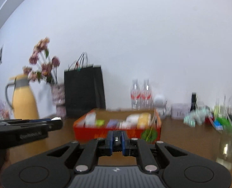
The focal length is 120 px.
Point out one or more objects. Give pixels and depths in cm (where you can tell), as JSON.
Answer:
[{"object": "yellow thermos jug", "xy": [24, 99], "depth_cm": 40.7}, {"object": "glass", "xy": [228, 143]}, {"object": "white tub", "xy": [89, 119], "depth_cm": 45.6}, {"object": "plush toy", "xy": [140, 120], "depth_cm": 48.0}, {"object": "black paper bag", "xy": [83, 90], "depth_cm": 68.4}]

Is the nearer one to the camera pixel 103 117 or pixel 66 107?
pixel 103 117

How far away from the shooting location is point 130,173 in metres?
0.048

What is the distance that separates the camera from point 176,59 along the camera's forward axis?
619mm

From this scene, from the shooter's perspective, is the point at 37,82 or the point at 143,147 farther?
the point at 37,82

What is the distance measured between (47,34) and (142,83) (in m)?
0.953

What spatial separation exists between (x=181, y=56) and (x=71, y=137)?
0.736m

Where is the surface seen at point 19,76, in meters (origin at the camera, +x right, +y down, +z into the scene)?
(-0.443, -0.095, 0.402)

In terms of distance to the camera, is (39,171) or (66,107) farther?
(66,107)

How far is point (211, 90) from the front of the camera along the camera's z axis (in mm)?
570

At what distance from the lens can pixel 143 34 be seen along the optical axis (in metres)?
0.651

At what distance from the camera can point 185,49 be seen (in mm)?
591

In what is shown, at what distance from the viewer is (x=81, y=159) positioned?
60 mm

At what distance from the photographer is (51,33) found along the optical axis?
84.0 cm

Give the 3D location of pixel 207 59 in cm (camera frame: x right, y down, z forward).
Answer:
(57.1, -23.8, 54.9)

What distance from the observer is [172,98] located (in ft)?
2.165

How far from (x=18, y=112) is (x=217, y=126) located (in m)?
0.914

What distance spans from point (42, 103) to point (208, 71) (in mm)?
1346
